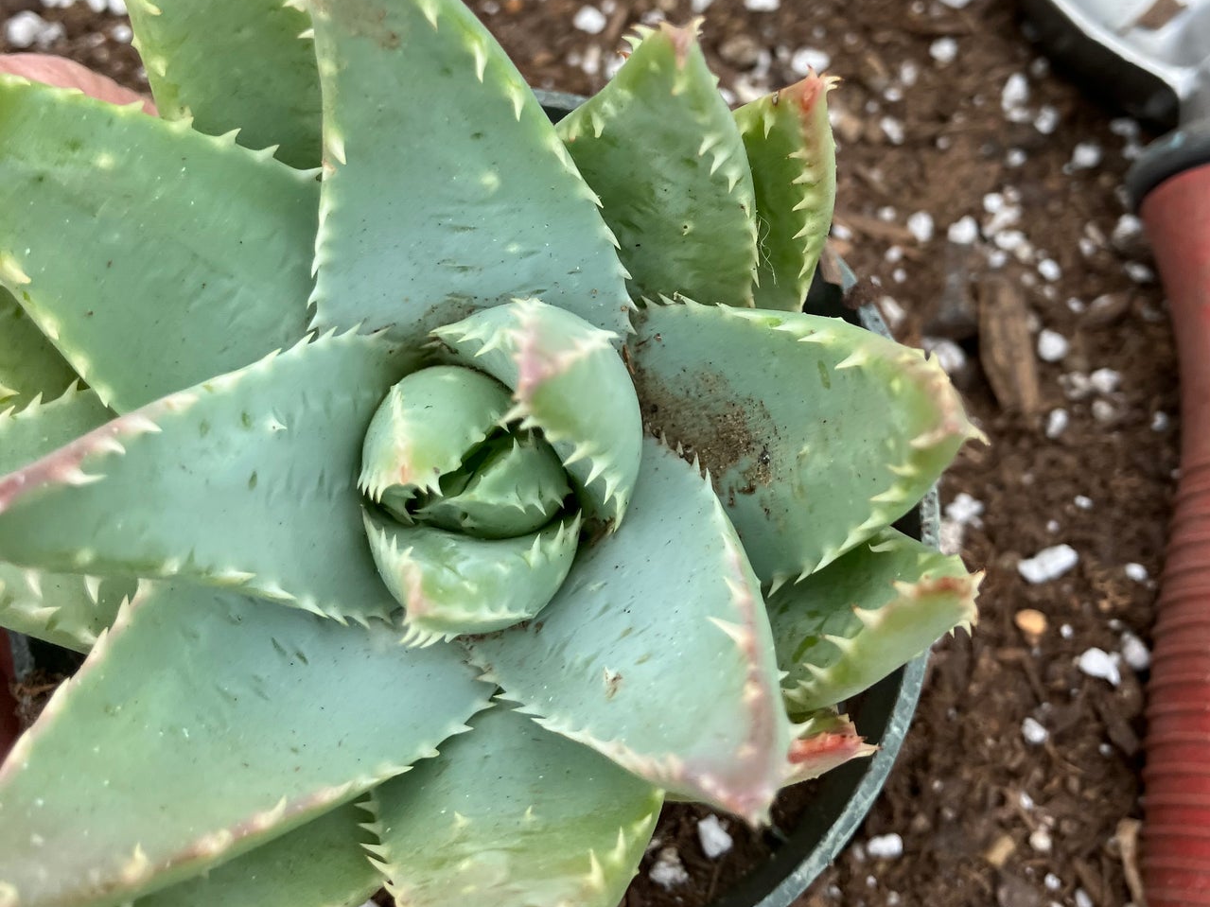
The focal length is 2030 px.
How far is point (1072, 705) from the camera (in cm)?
30.6
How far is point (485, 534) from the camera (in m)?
0.206
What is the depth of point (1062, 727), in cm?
30.5
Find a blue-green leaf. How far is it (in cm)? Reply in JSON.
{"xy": [432, 148], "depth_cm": 20.5}
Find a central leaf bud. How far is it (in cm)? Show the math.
Location: (460, 458)
Endpoints: (374, 418), (571, 507)
Span in pixels = √((571 - 374)² + (507 - 418)²) = 216 px
Physical span ≈ 2.2 cm
Depth = focal length · physical span / span in pixels = 2030 · 2.2 / 216 = 20.7 cm
